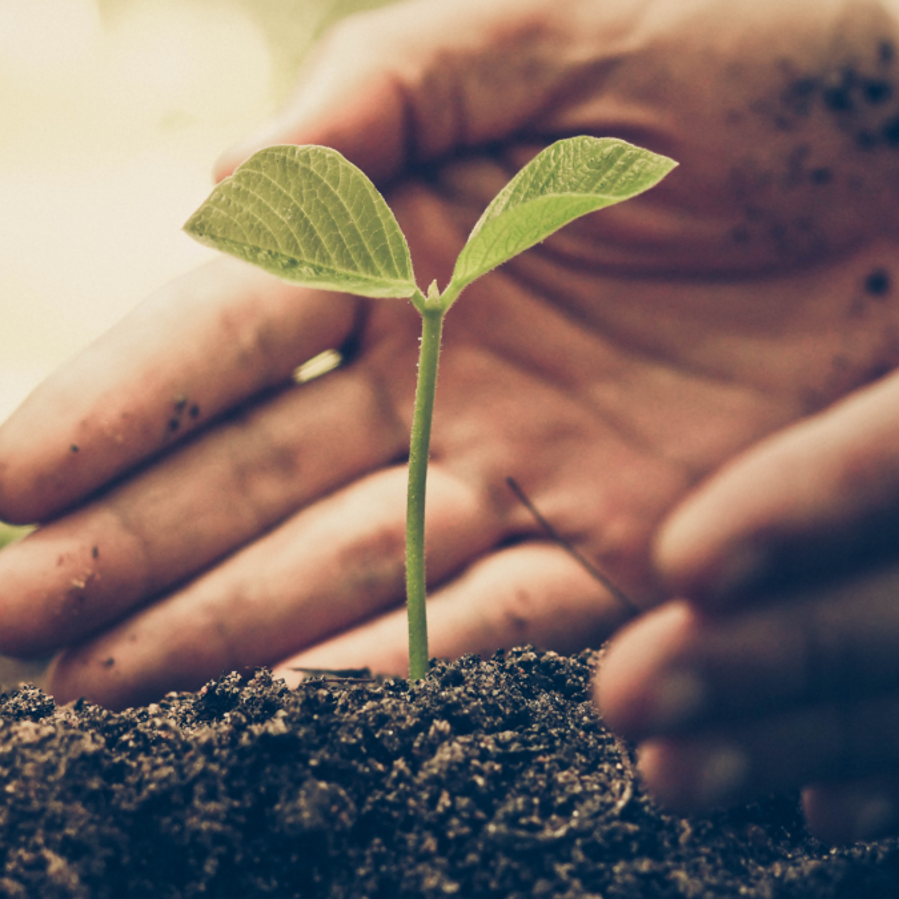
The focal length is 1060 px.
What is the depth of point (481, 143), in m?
0.20
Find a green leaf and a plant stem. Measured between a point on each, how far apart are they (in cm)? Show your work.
Green leaf: at (308, 223), depth ≈ 13.1 cm
Plant stem: at (421, 485), depth ≈ 13.7 cm
Offset in the image plane ≈ 3.6 cm
Depth offset = 13.7 - 13.1 = 0.6 cm
Distance = √(offset in the image plane² + depth offset²) = √(3.6² + 0.6²) = 3.6 cm
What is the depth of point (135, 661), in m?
0.19
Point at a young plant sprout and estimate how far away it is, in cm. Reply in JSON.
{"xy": [374, 253], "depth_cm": 13.3}
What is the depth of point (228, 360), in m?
0.20
